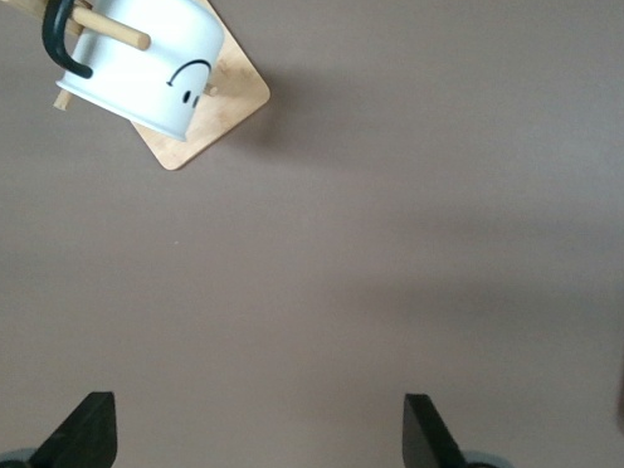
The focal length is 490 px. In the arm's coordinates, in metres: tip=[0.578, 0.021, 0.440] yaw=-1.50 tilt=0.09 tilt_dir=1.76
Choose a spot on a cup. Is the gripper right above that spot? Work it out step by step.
Cup: pixel (154, 86)
Spot straight below the gripper: (316, 249)
Gap right in the picture ≈ -0.091 m
Gap up in the picture ≈ 0.145 m
Picture right, in the arm's axes = (cos(yaw), sin(yaw)) = (cos(-1.50), sin(-1.50)) = (0.071, -0.997)
Picture up, in the arm's axes = (-sin(yaw), cos(yaw)) = (0.997, 0.071)
Move = gap right × picture right + gap up × picture up = -0.091 × (0.071, -0.997) + 0.145 × (0.997, 0.071) = (0.138, 0.101) m
Target = tip + move = (0.578, 0.021) + (0.138, 0.101) = (0.716, 0.122) m
Distance to move = √(0.138² + 0.101²) = 0.171 m
Lined up (within 0.02 m)? 0.171 ≥ 0.02, so no
